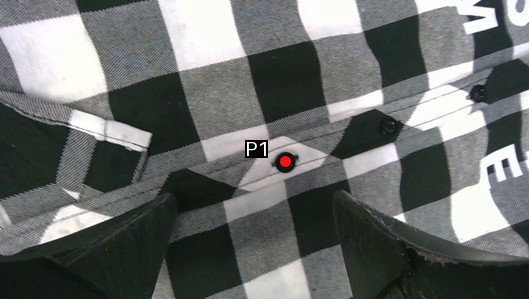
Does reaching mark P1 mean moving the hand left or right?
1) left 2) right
2) right
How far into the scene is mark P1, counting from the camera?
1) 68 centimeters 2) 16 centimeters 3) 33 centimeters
2) 16 centimeters
